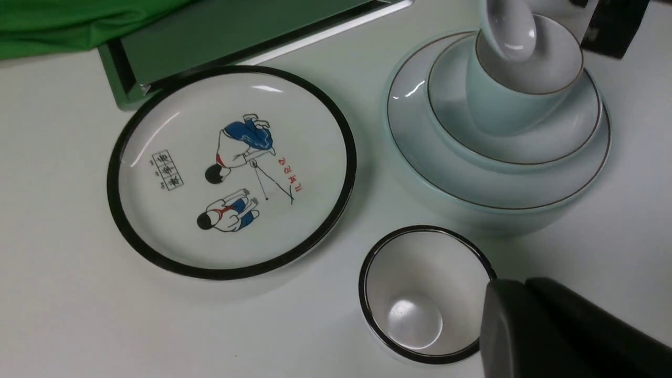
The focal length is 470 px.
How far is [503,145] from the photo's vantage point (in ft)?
1.27

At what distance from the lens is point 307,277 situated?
344mm

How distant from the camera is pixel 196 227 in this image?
357 millimetres

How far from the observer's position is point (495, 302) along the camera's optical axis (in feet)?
0.35

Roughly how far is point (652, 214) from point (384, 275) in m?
0.23

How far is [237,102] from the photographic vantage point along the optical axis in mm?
408

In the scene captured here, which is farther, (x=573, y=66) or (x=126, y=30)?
(x=126, y=30)

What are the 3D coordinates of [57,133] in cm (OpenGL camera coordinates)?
(-23.8, 5.3, -40.6)

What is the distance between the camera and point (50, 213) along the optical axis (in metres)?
0.37

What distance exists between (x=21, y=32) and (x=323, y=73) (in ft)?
0.92

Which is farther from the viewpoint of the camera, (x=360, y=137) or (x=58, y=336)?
(x=360, y=137)

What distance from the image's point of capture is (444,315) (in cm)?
32.0

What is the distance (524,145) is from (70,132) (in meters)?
0.38

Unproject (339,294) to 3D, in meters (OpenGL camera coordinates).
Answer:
(0.002, -0.071, -0.338)

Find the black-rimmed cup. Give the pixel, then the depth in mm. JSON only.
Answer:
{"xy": [420, 294], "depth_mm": 325}

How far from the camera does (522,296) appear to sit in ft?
0.34

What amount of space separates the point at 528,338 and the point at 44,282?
35.6 centimetres

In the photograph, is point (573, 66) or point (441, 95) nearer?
point (573, 66)
